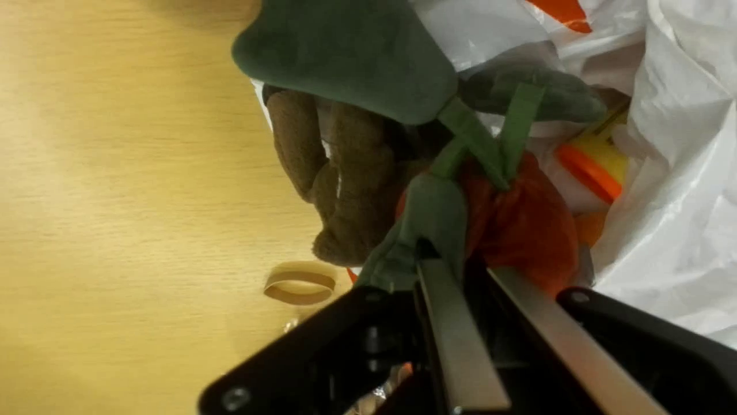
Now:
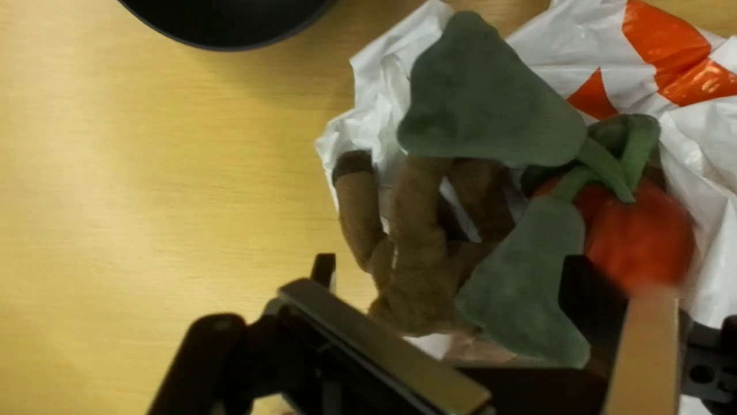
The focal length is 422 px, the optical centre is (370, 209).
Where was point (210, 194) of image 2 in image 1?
[154, 147]
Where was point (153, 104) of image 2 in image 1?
[67, 44]
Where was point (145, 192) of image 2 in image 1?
[77, 151]
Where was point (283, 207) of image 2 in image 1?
[240, 155]
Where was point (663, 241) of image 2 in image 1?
moved
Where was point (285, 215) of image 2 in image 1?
[244, 164]
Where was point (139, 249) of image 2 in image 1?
[80, 216]
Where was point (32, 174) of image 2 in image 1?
out of view
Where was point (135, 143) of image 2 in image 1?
[54, 94]
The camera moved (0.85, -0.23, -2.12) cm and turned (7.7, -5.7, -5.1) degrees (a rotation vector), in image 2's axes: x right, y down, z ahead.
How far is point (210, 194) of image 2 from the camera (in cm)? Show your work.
Same point in image 1: (154, 147)
Lens distortion: small
Without the rotation = (154, 147) rotated by (-7.7, 5.7, 5.1) degrees = (210, 190)
Shift in y = 190 - 194 = -4 px, too small to triangulate
Estimated depth ~ 33.9 cm
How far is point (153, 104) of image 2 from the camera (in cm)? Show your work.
Same point in image 1: (67, 44)
Lens distortion: small
Without the rotation = (67, 44) rotated by (-7.7, 5.7, 5.1) degrees = (149, 93)
Shift in y = 93 - 104 = -11 px
Pixels from centre = 93 - 209 = -116 px
Depth = (focal length * move down - pixels from centre * move ahead) / shift = (422 * (-0.23) - (-116) * (-2.12)) / (-11) = (-97.06 - 245.92) / (-11) = -342.98 / (-11) = 31.2 cm
